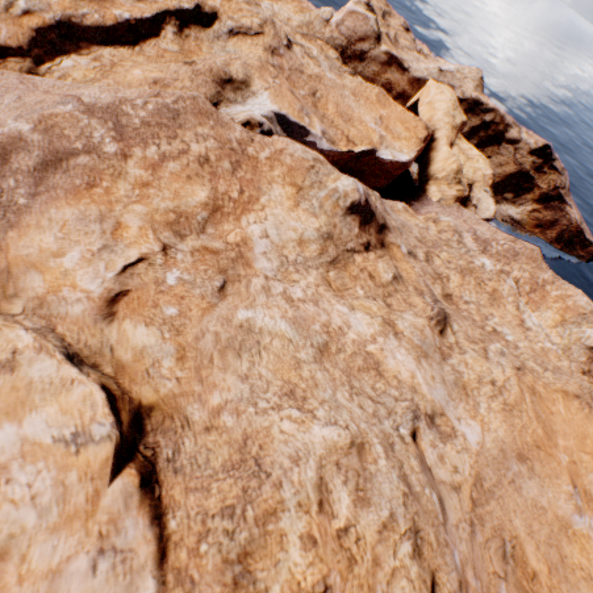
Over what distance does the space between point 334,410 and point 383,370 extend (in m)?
4.60

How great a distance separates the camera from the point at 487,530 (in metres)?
18.7

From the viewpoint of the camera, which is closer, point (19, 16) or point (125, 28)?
point (19, 16)

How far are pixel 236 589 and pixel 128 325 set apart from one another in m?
9.49

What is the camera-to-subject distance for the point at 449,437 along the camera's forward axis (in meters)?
20.1

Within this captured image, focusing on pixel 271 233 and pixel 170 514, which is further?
pixel 271 233

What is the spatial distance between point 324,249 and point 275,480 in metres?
13.9

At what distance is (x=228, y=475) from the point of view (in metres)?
14.1

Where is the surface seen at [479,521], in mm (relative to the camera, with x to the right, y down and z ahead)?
(7636, 9385, 18731)

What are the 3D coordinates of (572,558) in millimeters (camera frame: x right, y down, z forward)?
(12304, 11630, 20248)

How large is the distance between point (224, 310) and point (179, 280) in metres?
2.46

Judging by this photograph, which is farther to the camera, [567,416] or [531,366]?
[531,366]

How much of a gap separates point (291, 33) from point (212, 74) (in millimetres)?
24324

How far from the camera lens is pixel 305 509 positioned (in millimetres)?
13588

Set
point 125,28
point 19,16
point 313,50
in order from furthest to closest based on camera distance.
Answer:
point 313,50
point 125,28
point 19,16

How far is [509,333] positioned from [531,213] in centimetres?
4308

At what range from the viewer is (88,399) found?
13139 millimetres

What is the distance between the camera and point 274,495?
13.5 m

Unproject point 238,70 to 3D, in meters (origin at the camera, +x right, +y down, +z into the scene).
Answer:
(-4.13, -16.07, 28.70)

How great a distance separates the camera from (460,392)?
73.0 feet

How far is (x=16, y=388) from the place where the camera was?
41.0ft

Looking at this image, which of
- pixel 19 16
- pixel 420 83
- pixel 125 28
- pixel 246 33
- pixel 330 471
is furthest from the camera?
pixel 420 83

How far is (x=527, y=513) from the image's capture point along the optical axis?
20274 millimetres
